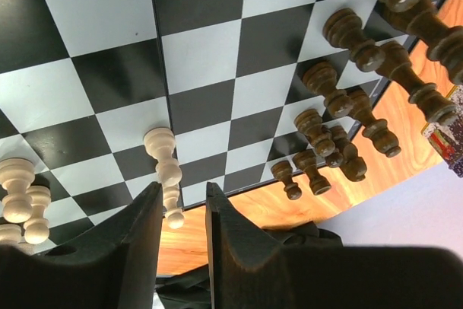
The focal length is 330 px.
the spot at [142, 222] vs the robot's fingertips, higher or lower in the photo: lower
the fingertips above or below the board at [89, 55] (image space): below
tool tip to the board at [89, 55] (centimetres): 6.9
